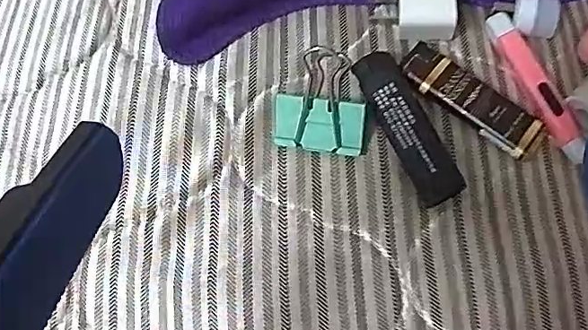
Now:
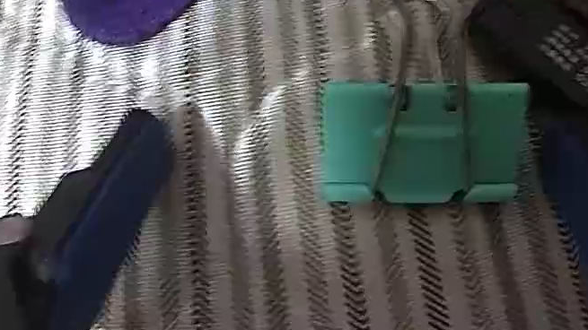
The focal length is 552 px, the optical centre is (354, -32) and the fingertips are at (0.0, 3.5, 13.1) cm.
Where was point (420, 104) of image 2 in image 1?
[316, 107]
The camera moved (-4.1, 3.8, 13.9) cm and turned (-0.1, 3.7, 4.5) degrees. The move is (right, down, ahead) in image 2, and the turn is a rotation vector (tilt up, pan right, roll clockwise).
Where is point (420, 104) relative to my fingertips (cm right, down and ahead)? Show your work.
In image 1: (316, 107)
Lens distortion: small
Without the rotation = (316, 107) rotated by (0.1, -3.7, -4.5) degrees = (291, 111)
Parallax in x = 291 − 420 = -129 px
Pixels from centre = 291 − 354 = -63 px
Depth = (focal length × move right − pixels from centre × move ahead) ÷ parallax = (552 × (-4.1) − (-63) × 13.9) ÷ (-129) = (-2263.2 − (-875.7)) ÷ (-129) = -1387.5 ÷ (-129) = 10.8 cm
Right of the camera = (x − centre x) × depth ÷ focal length = (420 − 354) × 10.8 ÷ 552 = 1.3 cm
Down from the camera = (y − centre y) × depth ÷ focal length = (104 − (-32)) × 10.8 ÷ 552 = 2.7 cm
Offset = (right, down, depth) − fingertips = (1.3, 2.7, 10.8) − (0.0, 3.5, 13.1) = (1.3, -0.8, -2.3) cm
Between the fingers? maybe
